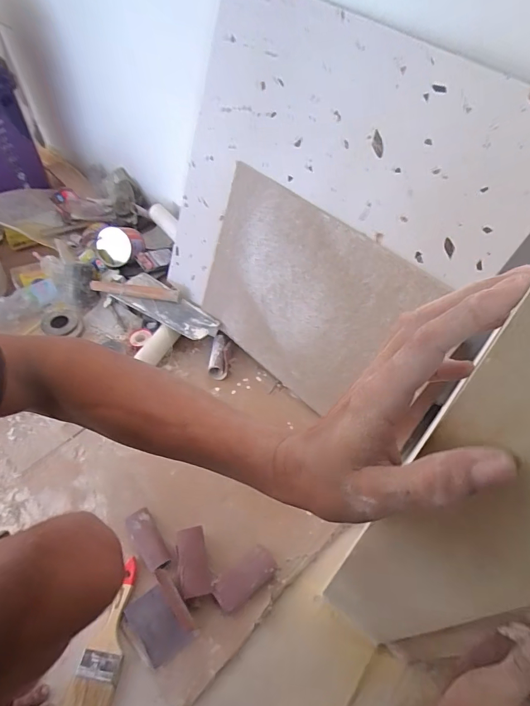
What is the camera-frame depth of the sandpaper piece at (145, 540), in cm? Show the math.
Edges: (135, 512), (161, 569)
Physical size across the view: about 10.6 cm
Apparent size = sqrt((161 - 135)^2 + (569 - 512)^2) = 63 px
Focal length: about 400 px
Distance from the camera = focal length * physical size / apparent size = 400 * 10.6 / 63 = 67.3 cm
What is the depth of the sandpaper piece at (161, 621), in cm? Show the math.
Edges: (130, 600), (172, 659)
Physical size across the view: about 10.8 cm
Apparent size = sqrt((172 - 130)^2 + (659 - 600)^2) = 72 px
Distance from the camera = focal length * physical size / apparent size = 400 * 10.8 / 72 = 60.0 cm
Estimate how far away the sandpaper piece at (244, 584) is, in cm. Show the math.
Edges: (216, 602), (272, 556)
Physical size across the view: about 11.5 cm
Apparent size = sqrt((272 - 216)^2 + (602 - 556)^2) = 72 px
Distance from the camera = focal length * physical size / apparent size = 400 * 11.5 / 72 = 63.9 cm
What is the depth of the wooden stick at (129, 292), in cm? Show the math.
Edges: (90, 285), (179, 296)
Physical size across the view: about 22.1 cm
Apparent size = sqrt((179 - 90)^2 + (296 - 285)^2) = 90 px
Distance from the camera = focal length * physical size / apparent size = 400 * 22.1 / 90 = 98.2 cm
